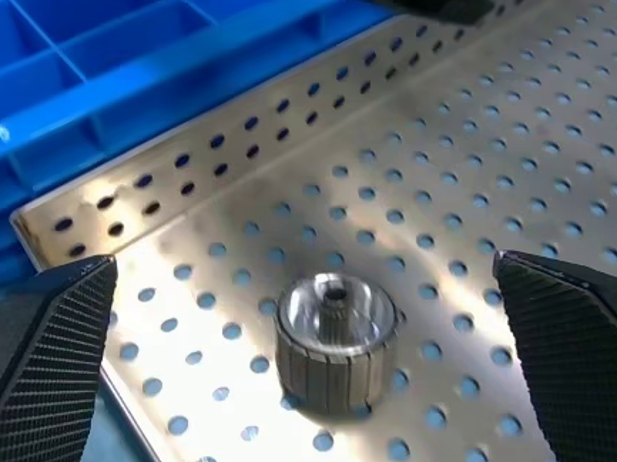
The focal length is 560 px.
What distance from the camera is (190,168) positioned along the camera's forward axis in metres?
0.21

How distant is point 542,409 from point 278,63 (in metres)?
0.17

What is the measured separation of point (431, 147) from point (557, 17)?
5.00 inches

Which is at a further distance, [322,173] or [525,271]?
[322,173]

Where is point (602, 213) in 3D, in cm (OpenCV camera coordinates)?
(11.9, -0.8, 24.1)

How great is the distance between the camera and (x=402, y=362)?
196 mm

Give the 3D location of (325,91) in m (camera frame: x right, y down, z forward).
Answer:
(0.007, -0.059, 0.240)

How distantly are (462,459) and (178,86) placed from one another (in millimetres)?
157

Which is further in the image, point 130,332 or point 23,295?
point 130,332

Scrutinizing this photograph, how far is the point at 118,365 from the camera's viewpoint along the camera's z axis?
188mm

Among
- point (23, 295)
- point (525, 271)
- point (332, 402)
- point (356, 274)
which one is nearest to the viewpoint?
point (23, 295)

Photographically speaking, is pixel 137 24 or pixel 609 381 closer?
pixel 609 381

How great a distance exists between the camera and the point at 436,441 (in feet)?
0.59

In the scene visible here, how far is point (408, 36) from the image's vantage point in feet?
0.83

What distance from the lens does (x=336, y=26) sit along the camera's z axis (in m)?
0.23

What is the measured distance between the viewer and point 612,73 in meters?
0.29

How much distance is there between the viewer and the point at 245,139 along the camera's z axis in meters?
0.22

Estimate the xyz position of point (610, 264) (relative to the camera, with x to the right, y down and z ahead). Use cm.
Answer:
(11.3, 1.2, 22.4)

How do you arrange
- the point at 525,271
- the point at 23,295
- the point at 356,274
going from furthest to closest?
the point at 356,274 > the point at 525,271 > the point at 23,295

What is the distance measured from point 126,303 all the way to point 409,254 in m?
0.11

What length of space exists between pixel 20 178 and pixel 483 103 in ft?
0.68

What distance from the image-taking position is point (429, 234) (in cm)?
22.9

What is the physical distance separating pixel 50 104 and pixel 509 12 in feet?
0.79
